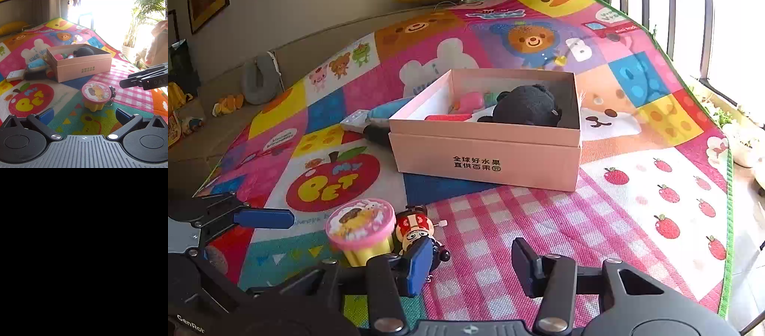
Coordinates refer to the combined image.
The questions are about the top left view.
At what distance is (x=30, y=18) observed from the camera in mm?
895

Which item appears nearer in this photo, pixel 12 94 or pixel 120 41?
pixel 12 94

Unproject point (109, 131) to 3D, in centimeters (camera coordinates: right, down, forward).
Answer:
(4.5, 8.3, 15.0)

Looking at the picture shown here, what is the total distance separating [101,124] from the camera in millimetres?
163

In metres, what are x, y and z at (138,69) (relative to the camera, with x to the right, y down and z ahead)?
(0.266, -0.072, 0.418)

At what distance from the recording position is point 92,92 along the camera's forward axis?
175mm

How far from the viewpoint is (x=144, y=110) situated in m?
0.185

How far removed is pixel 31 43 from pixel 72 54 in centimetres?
21.5

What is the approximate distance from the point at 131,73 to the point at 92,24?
261.7 cm

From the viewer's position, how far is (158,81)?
109mm

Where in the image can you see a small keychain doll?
(112,90)

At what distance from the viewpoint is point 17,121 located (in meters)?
0.070

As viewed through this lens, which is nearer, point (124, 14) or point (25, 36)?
point (25, 36)

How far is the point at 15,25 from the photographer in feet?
2.179

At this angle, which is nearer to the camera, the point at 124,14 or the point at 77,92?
the point at 77,92

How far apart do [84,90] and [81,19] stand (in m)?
3.257

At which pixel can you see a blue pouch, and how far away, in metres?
(37,64), 0.281 metres

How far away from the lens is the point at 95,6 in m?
2.023

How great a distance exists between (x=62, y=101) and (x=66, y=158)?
0.177 m

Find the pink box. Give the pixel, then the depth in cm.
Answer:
[79,62], 27.3 cm

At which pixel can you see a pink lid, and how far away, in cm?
(95,95), 17.0 cm

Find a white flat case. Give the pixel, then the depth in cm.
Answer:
(15, 75), 28.1 cm
